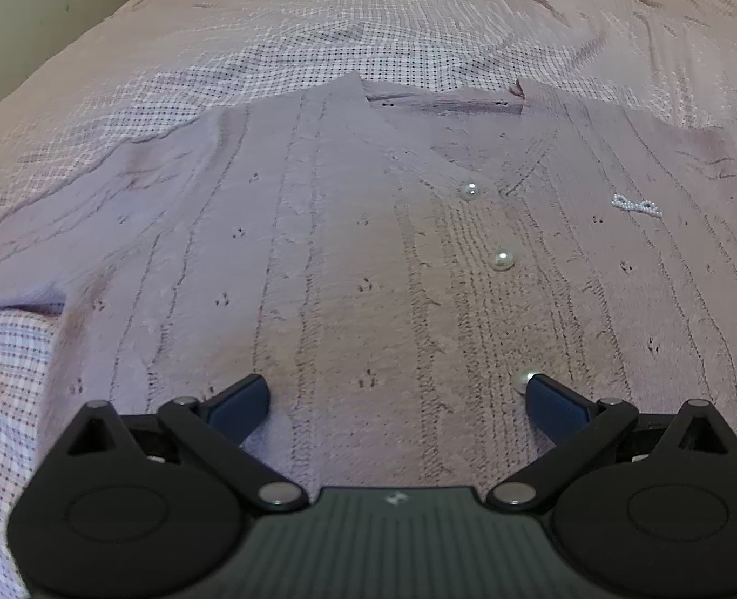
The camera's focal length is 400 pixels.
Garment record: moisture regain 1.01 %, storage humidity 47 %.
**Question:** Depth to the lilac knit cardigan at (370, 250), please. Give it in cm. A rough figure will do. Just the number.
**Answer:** 21

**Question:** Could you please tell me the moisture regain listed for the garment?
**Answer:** 1.01 %

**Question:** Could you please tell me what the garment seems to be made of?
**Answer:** Knitted yarn

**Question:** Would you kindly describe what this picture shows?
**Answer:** A pale purple cardigan with pearly buttons lies spread out on a checked cloth, with a dark two-fingered gripper in the foreground.

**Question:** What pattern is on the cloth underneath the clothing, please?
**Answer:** Small checks

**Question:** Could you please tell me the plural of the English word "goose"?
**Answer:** Geese

